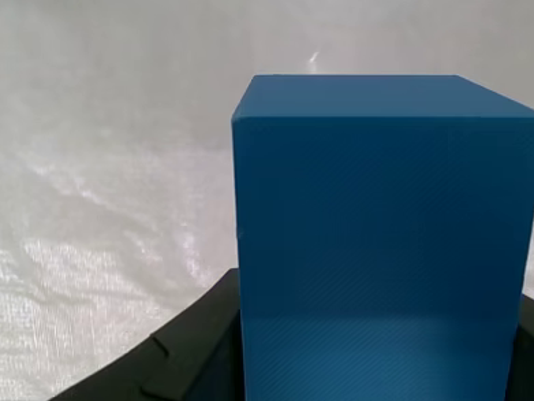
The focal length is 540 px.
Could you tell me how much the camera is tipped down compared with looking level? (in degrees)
Approx. 74 deg.
